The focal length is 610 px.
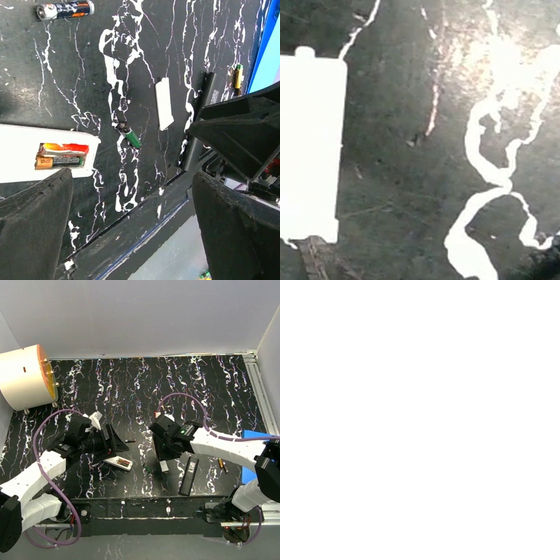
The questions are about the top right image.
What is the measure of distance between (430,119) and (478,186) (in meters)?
0.028

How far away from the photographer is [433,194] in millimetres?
198

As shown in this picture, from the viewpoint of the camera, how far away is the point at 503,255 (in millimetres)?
210

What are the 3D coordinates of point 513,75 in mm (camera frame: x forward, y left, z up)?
(182, -25, 18)

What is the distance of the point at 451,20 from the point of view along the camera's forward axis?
17.4 cm

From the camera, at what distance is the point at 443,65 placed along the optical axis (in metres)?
0.179

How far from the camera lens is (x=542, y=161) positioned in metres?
0.195

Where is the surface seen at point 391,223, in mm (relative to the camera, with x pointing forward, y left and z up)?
(202, 10, -27)

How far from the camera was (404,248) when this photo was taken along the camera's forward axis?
0.207 meters

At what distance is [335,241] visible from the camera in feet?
0.661

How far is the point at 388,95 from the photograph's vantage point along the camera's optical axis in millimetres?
182

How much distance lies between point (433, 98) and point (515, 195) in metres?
0.042

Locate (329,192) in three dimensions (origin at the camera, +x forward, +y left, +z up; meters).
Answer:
(0.193, 0.029, -0.017)

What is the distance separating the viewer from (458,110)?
186mm

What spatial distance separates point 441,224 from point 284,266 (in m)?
0.056
